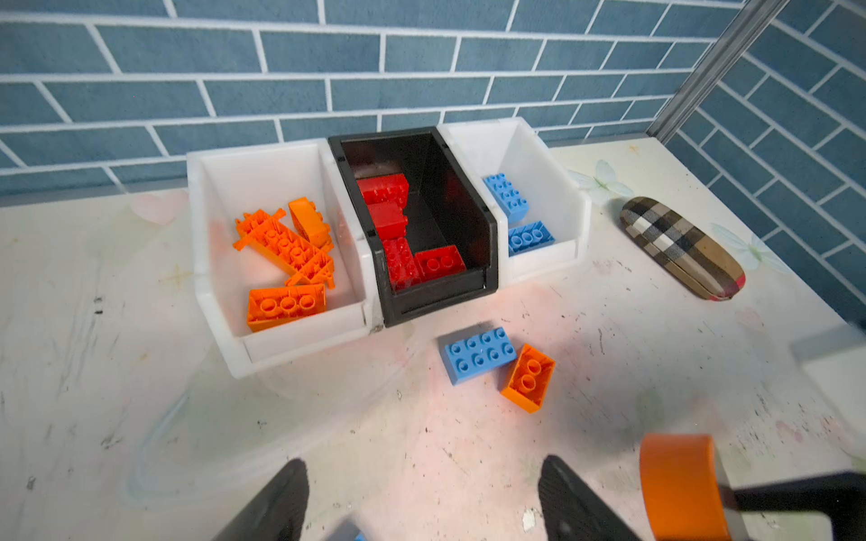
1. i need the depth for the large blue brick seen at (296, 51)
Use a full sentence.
The distance from the camera to the large blue brick seen at (296, 51) is 0.311 metres.
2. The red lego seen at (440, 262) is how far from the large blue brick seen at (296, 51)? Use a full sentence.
distance from the large blue brick seen at (296, 51) to the red lego seen at (440, 262) is roughly 0.251 metres
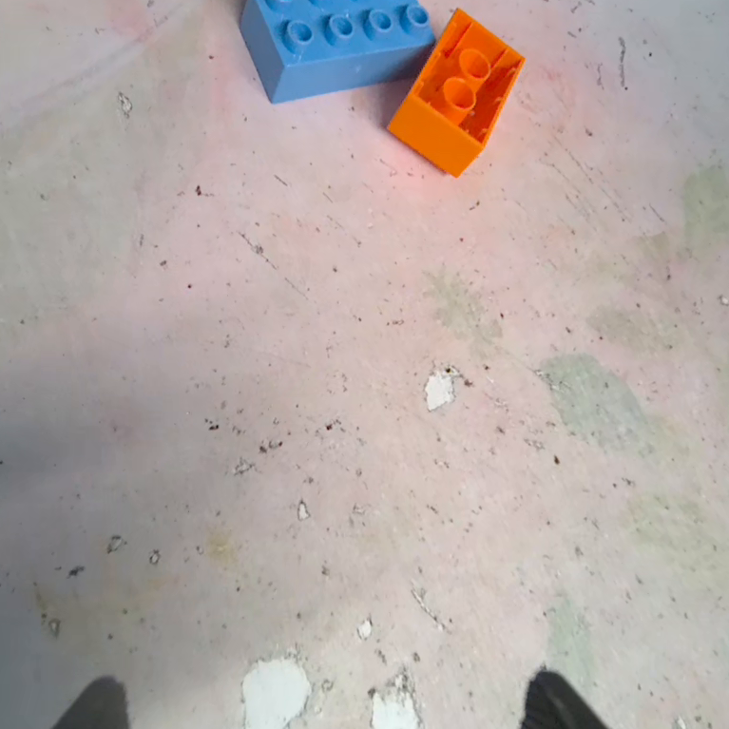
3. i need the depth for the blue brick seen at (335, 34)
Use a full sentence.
The distance from the camera to the blue brick seen at (335, 34) is 0.215 metres.
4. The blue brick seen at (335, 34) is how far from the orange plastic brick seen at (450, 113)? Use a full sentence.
distance from the orange plastic brick seen at (450, 113) to the blue brick seen at (335, 34) is roughly 0.048 metres
